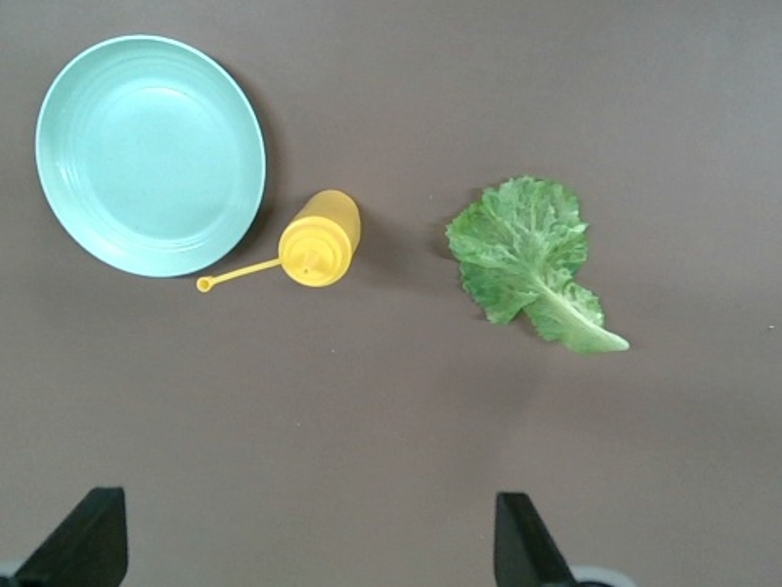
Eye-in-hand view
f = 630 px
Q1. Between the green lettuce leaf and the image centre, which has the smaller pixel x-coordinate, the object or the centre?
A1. The centre.

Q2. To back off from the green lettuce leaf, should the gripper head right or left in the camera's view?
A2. Left.

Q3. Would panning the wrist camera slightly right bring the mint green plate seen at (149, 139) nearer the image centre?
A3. No.

